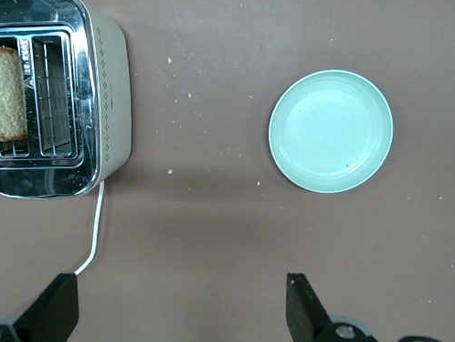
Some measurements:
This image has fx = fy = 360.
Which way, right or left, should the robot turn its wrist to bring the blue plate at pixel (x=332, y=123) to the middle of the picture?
Right
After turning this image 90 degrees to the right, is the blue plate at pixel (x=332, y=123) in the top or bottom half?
Bottom
